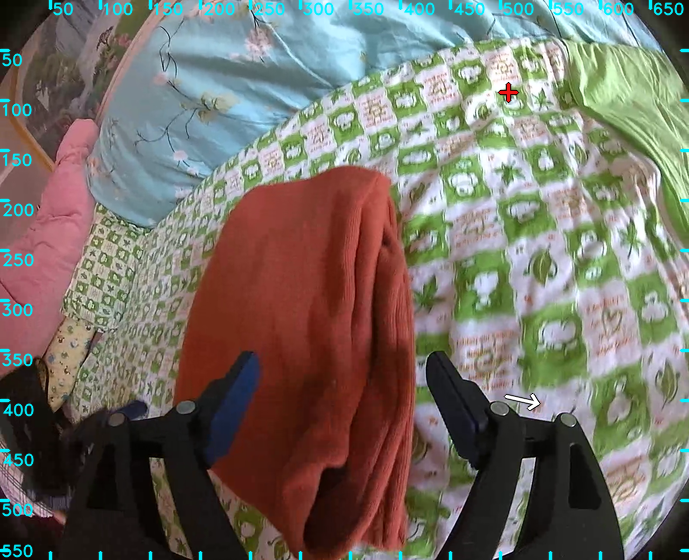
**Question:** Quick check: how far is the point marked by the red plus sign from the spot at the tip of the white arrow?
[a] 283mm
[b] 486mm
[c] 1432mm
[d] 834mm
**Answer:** a

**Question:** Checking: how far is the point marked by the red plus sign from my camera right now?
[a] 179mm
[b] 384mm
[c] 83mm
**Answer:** a

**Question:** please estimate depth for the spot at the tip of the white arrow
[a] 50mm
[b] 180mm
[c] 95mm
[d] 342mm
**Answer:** c

